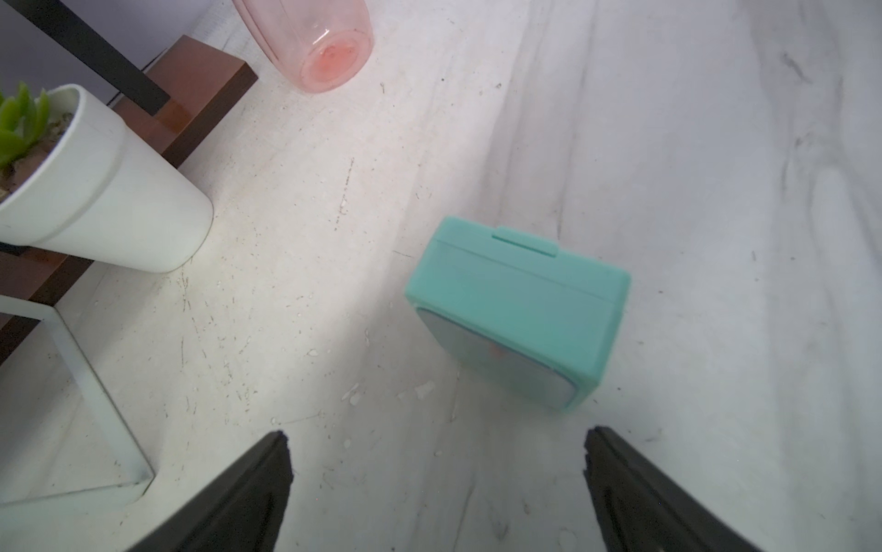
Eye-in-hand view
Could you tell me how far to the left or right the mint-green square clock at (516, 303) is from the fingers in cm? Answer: Right: 2.2 cm
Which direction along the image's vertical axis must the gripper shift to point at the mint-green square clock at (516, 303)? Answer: Up
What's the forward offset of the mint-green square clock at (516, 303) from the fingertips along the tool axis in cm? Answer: 1.1 cm
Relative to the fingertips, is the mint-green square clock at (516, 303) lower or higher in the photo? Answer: Higher
